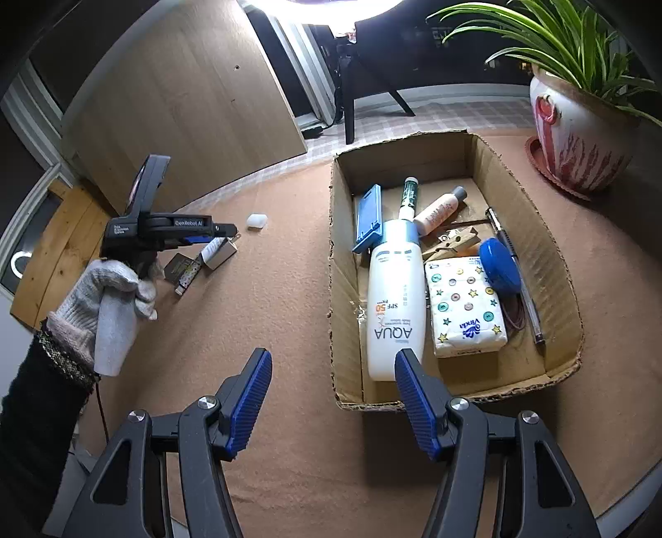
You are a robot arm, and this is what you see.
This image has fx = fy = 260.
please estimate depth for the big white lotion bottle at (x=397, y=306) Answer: roughly 0.183m
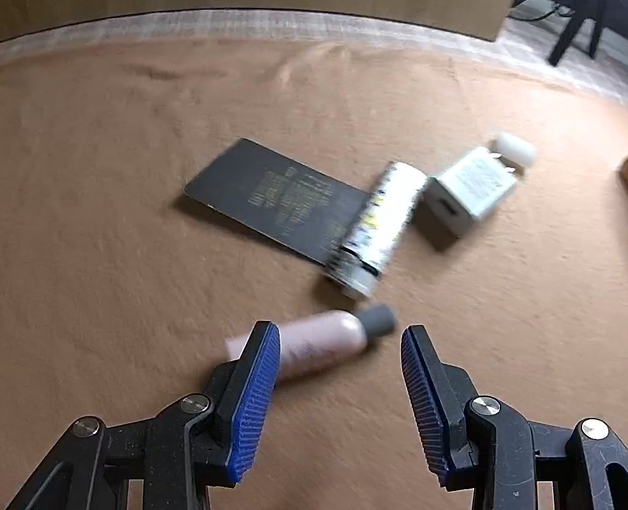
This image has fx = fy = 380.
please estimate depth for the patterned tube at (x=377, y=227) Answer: roughly 0.179m
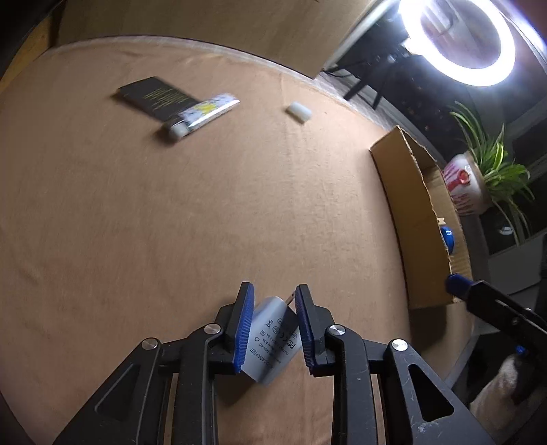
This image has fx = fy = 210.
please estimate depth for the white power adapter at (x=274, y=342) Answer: roughly 0.101m
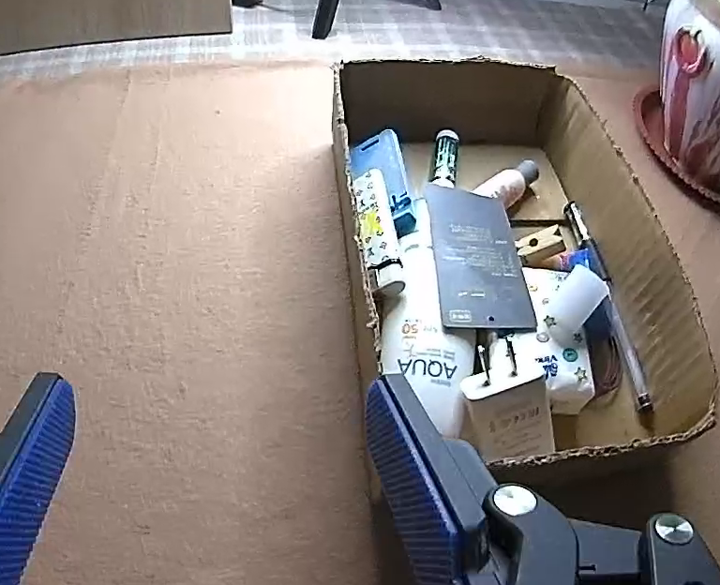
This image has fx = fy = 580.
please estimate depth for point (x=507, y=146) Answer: roughly 0.402m
